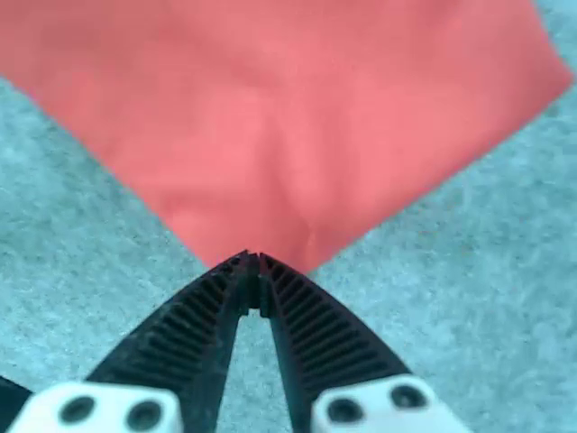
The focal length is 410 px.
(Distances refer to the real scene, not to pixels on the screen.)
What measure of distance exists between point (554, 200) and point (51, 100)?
210 mm

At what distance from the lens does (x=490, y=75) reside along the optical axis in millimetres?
149

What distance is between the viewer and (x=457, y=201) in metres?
0.174

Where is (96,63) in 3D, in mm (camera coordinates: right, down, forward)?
(-72, -57, 158)

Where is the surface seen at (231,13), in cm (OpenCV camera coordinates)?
(-1.8, -7.0, 14.5)

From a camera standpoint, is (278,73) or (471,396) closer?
(278,73)

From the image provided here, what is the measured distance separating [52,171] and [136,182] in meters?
0.037

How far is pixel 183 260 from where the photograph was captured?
0.197 m

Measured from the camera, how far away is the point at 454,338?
212 millimetres

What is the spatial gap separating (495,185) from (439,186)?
0.074 feet

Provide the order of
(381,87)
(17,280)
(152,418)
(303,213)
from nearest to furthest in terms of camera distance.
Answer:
1. (152,418)
2. (381,87)
3. (303,213)
4. (17,280)

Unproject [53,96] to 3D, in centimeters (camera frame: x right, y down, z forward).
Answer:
(-9.2, -4.6, 16.5)

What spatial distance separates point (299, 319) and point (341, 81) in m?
0.093

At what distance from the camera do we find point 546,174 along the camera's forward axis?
0.166 metres

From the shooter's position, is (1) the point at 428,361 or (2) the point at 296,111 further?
(1) the point at 428,361

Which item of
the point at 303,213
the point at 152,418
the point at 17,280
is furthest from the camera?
the point at 17,280

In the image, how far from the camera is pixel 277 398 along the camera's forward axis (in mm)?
242

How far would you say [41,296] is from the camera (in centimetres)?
21.3

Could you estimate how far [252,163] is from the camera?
17.1cm

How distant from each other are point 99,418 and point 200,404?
0.021 meters

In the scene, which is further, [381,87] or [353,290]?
[353,290]

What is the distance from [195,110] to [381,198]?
0.085 m

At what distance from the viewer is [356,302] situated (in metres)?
0.204
